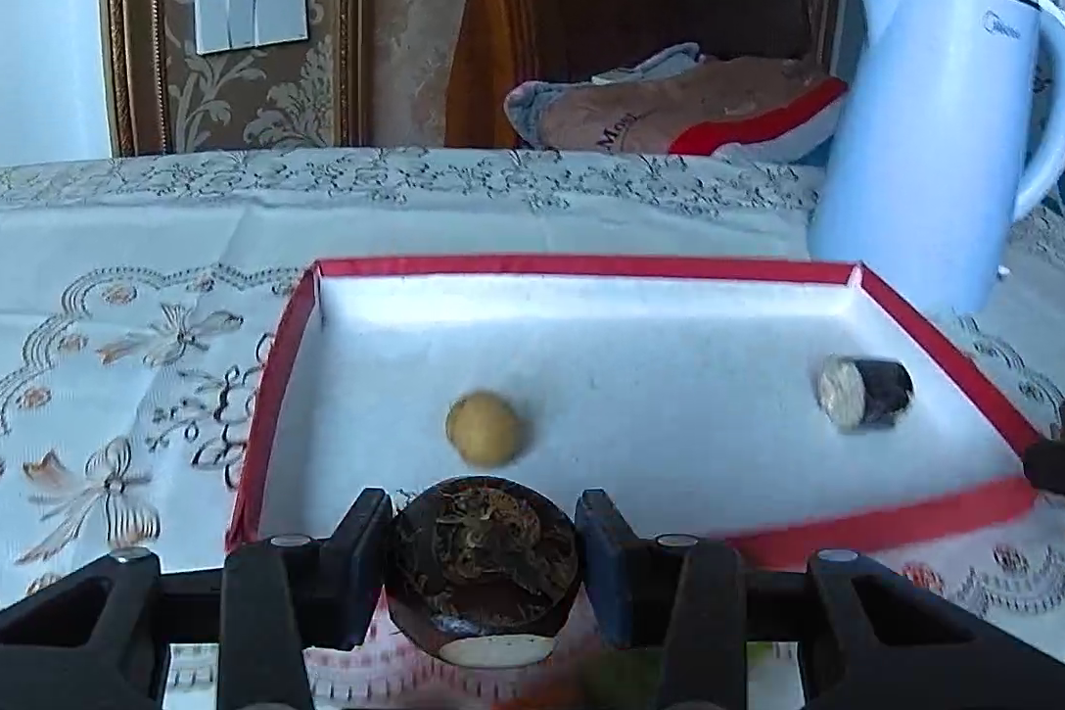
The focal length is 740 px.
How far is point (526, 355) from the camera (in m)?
0.352
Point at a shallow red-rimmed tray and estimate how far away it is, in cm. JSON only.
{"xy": [662, 379], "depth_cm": 34.0}
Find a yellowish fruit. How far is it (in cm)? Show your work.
Position in the image: (482, 423)
Edge pixels: (456, 401), (512, 458)
Span in pixels = sqrt((512 - 456)^2 + (458 - 401)^2) = 80 px
Actual span: about 3.0 cm
Depth = focal length * actual span / span in pixels = 740 * 3.0 / 80 = 27.8 cm
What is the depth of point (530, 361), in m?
0.348
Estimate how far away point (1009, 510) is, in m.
0.245
